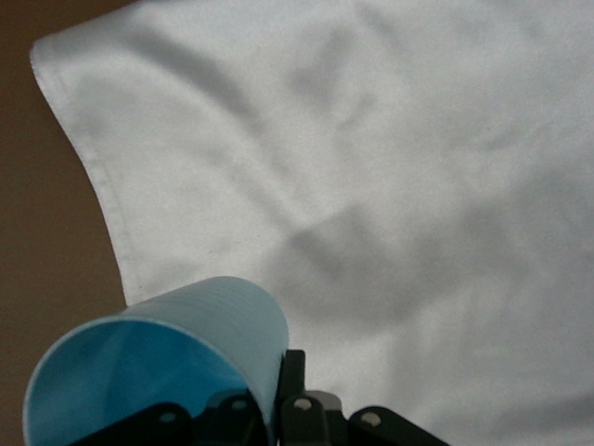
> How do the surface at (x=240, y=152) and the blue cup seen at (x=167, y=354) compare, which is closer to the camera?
the blue cup seen at (x=167, y=354)
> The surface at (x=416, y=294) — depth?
25.5 centimetres
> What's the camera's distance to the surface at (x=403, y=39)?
25.0 centimetres
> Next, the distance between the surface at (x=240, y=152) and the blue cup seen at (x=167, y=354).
13.0 centimetres
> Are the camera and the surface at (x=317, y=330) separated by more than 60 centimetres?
no
